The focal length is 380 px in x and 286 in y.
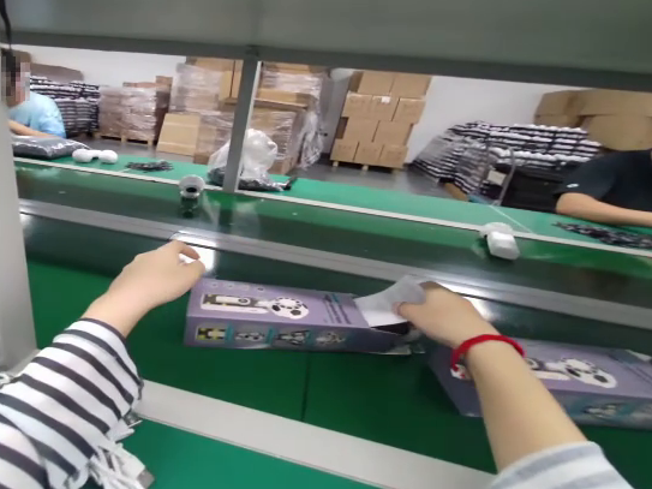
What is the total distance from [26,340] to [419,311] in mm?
376

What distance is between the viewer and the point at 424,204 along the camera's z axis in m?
1.260

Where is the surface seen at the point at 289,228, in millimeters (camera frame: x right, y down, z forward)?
(-98, -57, 984)

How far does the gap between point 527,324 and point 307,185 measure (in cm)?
77.8

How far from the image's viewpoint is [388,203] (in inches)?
47.39

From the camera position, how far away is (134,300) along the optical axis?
28.0 cm

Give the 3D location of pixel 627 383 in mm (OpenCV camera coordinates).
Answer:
(268, 166, 449)

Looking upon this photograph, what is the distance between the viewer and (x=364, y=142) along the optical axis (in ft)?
18.159

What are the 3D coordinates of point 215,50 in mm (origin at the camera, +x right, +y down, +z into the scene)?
(-265, -642, 848)

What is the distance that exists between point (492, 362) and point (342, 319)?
0.145m

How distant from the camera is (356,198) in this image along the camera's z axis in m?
1.177

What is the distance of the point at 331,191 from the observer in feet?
3.960

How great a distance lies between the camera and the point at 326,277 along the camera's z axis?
923mm

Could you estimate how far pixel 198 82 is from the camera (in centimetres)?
501.6

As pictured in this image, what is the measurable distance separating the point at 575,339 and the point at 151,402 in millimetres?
635

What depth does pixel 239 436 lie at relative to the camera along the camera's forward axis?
1.072 feet
